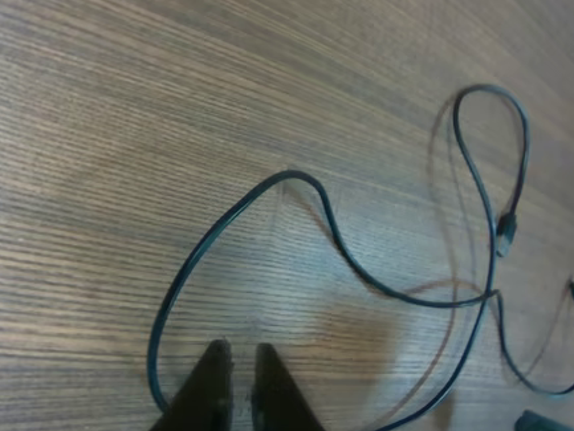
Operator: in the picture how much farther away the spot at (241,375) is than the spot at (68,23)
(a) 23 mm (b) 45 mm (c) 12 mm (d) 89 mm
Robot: (b) 45 mm
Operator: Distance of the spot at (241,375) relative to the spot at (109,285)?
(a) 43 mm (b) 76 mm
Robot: (b) 76 mm
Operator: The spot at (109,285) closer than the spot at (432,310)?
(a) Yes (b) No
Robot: (a) Yes
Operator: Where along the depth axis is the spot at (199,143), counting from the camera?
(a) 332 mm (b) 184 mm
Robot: (b) 184 mm
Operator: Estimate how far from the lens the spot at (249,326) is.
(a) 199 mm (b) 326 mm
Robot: (a) 199 mm
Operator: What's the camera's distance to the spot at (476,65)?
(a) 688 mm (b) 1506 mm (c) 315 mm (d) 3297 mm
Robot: (c) 315 mm
